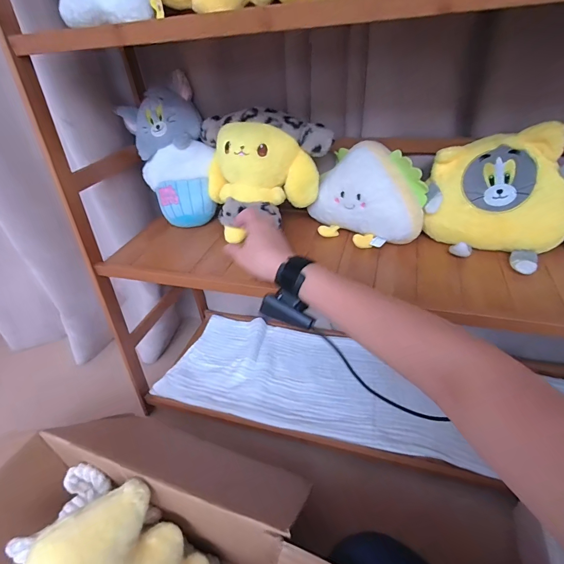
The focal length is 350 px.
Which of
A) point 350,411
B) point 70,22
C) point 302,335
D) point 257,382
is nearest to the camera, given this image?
point 70,22

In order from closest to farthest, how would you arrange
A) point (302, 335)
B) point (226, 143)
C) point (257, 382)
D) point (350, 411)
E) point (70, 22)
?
point (70, 22) → point (226, 143) → point (350, 411) → point (257, 382) → point (302, 335)

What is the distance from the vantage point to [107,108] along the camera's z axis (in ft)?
2.164

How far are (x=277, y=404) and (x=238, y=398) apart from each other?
9.3cm

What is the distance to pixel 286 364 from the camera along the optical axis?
864mm

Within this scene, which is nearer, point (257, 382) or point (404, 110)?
point (404, 110)

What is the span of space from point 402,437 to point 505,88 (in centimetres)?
61.4

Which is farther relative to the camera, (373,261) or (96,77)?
(96,77)

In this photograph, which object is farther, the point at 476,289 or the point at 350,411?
the point at 350,411

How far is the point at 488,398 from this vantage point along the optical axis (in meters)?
0.282

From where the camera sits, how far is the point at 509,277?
1.680ft

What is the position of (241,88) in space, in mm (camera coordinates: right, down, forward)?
(-73, -351, 627)

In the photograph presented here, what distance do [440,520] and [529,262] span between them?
498mm

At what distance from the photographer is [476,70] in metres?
0.527

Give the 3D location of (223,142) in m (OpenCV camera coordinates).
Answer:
(-0.102, -0.243, 0.603)

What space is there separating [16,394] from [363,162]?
105.5 centimetres

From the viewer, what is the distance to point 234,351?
907mm

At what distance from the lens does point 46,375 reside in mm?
1023

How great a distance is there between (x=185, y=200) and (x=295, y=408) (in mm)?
487

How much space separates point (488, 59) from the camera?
19.87 inches

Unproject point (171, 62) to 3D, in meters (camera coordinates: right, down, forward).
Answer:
(-0.207, -0.410, 0.647)

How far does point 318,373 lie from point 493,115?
0.609 m

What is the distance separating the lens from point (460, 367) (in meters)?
0.300
